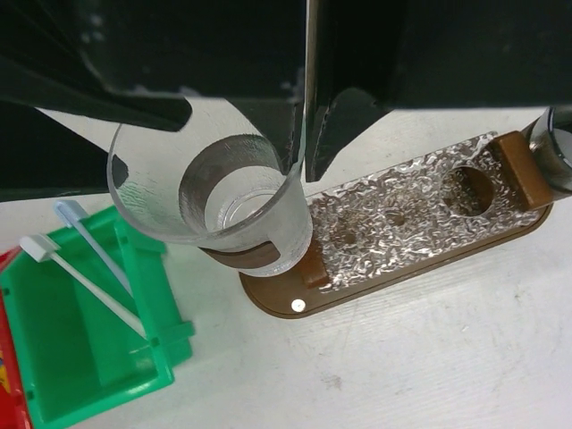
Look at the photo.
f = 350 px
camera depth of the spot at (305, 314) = 13 in
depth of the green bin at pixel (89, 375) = 13 in
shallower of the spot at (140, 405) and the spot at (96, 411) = the spot at (96, 411)
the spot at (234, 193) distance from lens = 8 in
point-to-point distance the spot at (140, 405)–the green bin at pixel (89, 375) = 2 in
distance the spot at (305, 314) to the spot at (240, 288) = 3 in
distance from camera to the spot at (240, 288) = 14 in
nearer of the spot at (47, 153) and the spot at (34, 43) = the spot at (34, 43)
